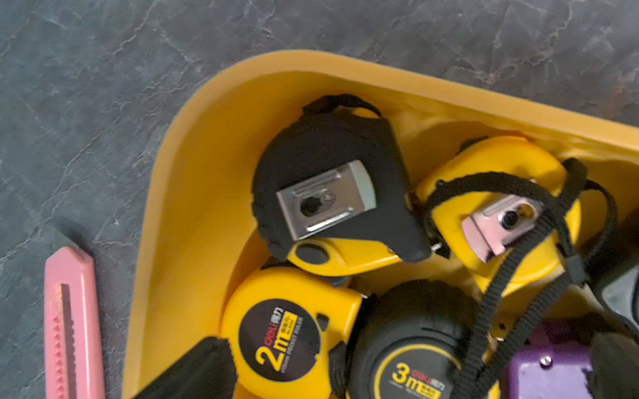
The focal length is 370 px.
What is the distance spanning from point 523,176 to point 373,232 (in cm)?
5.9

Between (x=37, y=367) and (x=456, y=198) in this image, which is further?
(x=37, y=367)

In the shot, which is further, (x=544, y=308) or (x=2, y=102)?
(x=2, y=102)

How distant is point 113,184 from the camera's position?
0.215 metres

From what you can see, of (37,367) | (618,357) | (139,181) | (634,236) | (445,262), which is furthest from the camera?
(37,367)

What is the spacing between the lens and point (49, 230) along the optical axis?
232mm

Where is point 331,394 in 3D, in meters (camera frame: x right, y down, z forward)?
(0.008, 0.079, 0.177)

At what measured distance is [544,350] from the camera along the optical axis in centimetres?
14.1

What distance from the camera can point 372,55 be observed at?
16.2 centimetres

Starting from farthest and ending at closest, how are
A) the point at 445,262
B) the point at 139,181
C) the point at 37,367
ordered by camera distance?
the point at 37,367 → the point at 139,181 → the point at 445,262

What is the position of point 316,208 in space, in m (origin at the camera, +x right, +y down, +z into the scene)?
(0.000, 0.003, 0.146)

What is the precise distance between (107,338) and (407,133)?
18.8 centimetres

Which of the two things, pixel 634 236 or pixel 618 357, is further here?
pixel 634 236

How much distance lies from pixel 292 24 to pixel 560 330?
0.171m

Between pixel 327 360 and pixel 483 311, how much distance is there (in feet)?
0.224

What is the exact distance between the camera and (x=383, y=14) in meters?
0.157

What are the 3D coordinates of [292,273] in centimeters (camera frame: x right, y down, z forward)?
(-0.9, 2.8, 16.5)

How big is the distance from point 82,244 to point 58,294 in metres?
0.024

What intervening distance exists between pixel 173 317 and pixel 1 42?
16.4 cm

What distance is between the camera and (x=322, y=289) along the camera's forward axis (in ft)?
0.532

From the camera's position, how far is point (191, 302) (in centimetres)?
16.3

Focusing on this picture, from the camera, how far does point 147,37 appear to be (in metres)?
0.193

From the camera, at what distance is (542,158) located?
122mm
